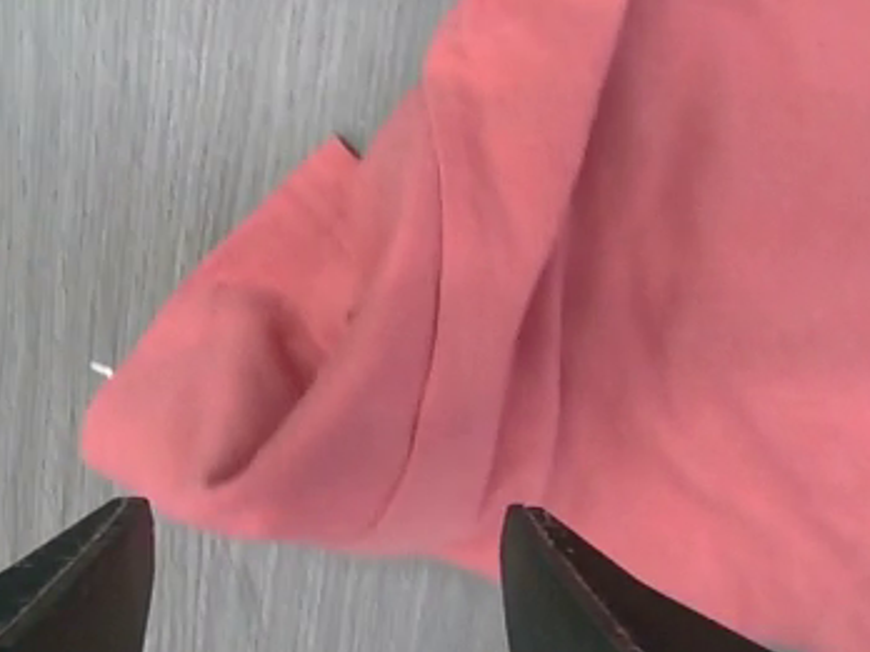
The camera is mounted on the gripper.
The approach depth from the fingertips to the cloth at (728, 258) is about 112 mm.
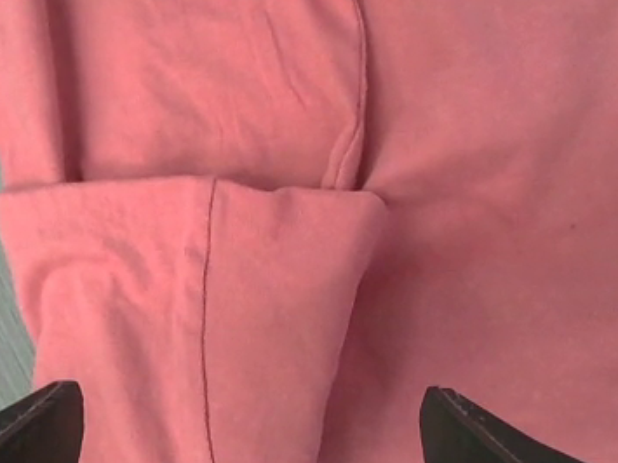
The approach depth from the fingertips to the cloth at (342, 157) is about 112 mm.
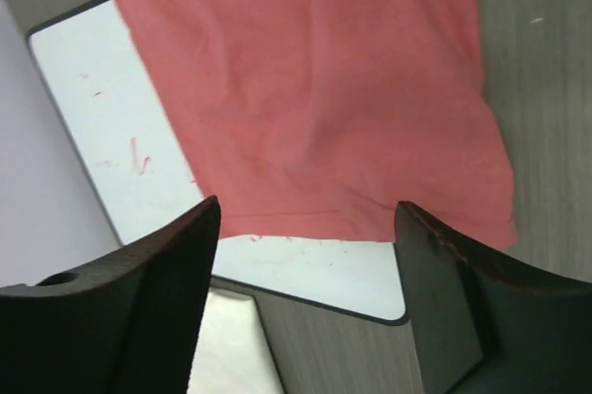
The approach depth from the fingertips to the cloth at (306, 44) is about 130 mm.
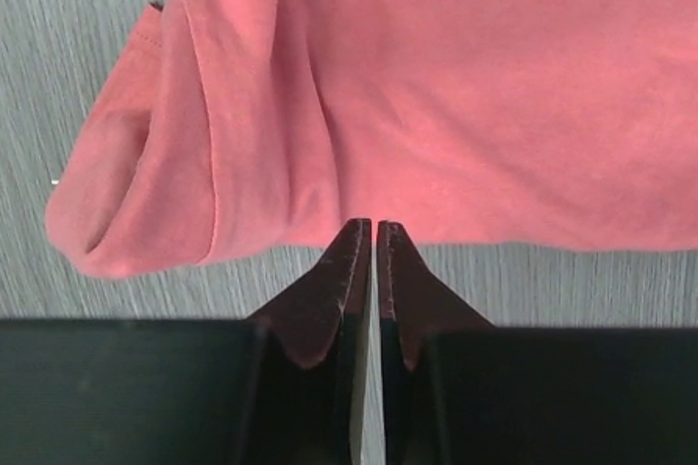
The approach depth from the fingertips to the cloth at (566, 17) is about 128 mm.
